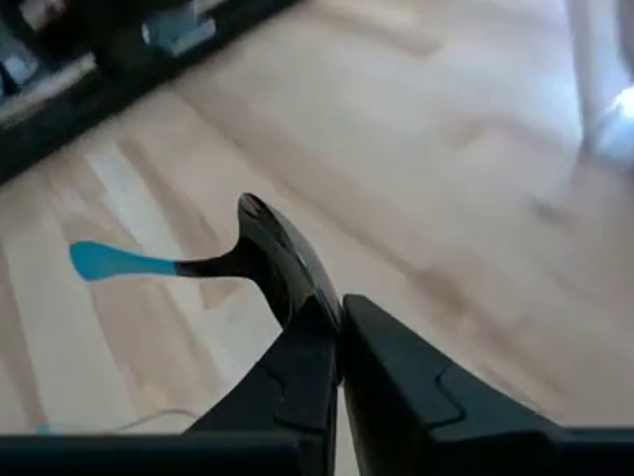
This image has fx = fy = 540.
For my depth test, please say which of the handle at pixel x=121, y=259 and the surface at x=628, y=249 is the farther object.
handle at pixel x=121, y=259
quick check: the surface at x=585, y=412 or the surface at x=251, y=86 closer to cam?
surface at x=585, y=412
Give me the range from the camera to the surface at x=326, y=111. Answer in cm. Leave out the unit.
38.6
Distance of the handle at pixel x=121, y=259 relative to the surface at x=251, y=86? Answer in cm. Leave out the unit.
18.9
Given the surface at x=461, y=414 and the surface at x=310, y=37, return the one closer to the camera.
surface at x=461, y=414
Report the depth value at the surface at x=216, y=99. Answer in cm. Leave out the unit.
45.0
